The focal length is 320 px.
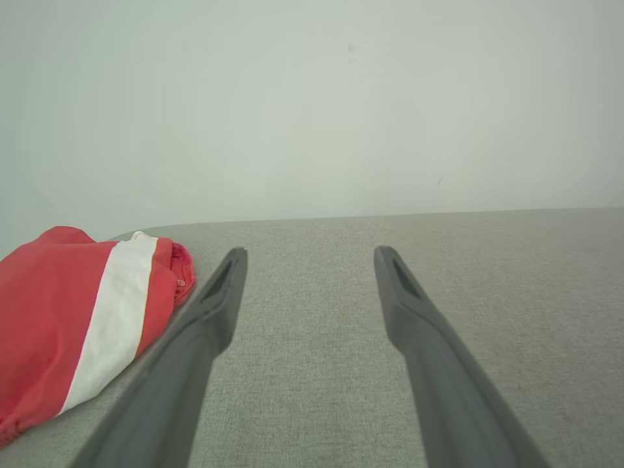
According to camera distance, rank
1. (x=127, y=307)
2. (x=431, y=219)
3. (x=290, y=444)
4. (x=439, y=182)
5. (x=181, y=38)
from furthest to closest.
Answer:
(x=439, y=182) → (x=181, y=38) → (x=431, y=219) → (x=127, y=307) → (x=290, y=444)

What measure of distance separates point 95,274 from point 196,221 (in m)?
0.426

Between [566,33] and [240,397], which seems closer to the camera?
[240,397]

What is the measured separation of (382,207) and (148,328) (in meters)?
0.534

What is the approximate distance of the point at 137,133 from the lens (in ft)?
2.008

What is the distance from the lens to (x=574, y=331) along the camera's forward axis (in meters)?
0.261

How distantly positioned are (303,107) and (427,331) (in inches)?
23.20

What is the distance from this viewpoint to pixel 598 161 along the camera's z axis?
2.137 ft

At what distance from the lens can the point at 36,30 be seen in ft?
1.758

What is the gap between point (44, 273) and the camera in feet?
0.817

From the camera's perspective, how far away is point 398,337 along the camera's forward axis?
8.5cm

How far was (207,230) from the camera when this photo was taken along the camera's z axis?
1.587 feet

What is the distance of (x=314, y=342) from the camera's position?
0.881 ft

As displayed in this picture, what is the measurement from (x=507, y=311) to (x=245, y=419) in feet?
0.803

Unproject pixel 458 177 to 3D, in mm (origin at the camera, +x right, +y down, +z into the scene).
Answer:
(305, -118, 663)

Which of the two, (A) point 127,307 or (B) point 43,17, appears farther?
(B) point 43,17

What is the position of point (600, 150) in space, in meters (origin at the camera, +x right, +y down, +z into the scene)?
(0.596, -0.173, 0.642)

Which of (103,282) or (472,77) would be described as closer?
(103,282)

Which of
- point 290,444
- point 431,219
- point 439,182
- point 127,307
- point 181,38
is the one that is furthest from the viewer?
point 439,182

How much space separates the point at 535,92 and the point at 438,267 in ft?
1.591

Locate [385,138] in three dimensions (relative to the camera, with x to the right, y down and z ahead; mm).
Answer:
(144, -187, 629)

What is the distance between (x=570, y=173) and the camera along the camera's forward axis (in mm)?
662

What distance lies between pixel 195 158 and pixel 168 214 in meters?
0.143
